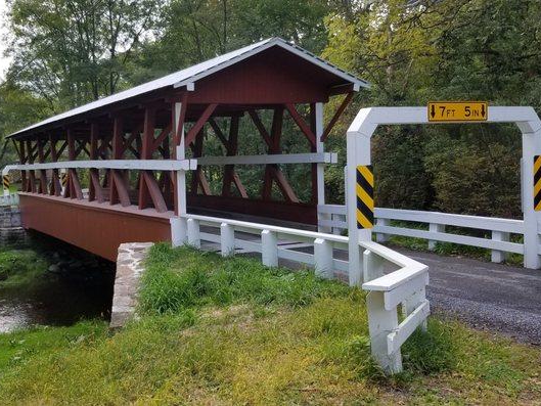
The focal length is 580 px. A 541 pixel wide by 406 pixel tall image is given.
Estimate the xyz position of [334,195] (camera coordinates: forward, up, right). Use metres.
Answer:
(17.44, 0.21, 1.94)

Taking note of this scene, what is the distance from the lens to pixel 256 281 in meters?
6.71

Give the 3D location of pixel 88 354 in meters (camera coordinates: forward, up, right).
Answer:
(5.21, -1.37, -1.65)

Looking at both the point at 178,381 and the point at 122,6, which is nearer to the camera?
the point at 178,381

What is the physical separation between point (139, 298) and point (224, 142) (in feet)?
28.5

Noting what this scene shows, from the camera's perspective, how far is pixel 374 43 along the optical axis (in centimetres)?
1489

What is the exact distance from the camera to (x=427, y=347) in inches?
178

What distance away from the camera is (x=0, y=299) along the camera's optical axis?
50.5 ft

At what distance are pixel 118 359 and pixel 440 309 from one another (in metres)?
3.24

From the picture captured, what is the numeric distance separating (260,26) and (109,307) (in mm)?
13912

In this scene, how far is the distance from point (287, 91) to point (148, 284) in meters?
5.58

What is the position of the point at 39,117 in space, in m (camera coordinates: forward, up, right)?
(38.46, 5.75, -15.46)

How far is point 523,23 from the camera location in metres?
11.5

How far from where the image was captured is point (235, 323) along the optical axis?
18.0 ft

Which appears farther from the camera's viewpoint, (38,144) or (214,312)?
(38,144)

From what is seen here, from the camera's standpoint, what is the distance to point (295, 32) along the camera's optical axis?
965 inches

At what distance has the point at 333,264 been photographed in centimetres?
690

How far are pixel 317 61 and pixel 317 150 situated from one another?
1877 millimetres

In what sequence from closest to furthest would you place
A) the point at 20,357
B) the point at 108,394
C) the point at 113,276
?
the point at 108,394 → the point at 20,357 → the point at 113,276

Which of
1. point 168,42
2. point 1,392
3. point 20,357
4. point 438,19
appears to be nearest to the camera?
point 1,392

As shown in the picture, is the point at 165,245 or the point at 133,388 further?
the point at 165,245

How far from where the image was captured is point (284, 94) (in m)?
11.2

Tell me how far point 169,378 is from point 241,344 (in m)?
0.79
